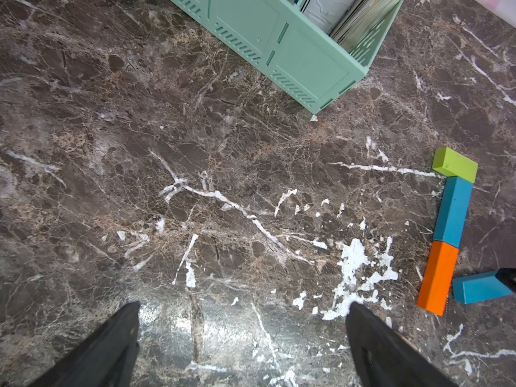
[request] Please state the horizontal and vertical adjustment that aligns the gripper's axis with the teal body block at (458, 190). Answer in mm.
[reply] Right by 301 mm / down by 45 mm.
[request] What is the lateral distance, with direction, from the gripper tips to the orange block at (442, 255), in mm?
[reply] Right by 270 mm.
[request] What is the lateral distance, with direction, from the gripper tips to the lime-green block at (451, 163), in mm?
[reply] Right by 293 mm.
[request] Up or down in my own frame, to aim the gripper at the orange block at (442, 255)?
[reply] Down.
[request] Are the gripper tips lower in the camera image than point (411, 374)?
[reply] No.
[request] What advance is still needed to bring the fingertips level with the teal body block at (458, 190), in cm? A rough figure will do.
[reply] 21 cm.
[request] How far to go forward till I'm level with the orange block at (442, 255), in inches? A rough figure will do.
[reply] 6 in.
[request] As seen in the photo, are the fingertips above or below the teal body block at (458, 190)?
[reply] Below.
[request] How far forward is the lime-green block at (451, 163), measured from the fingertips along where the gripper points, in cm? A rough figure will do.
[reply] 23 cm.
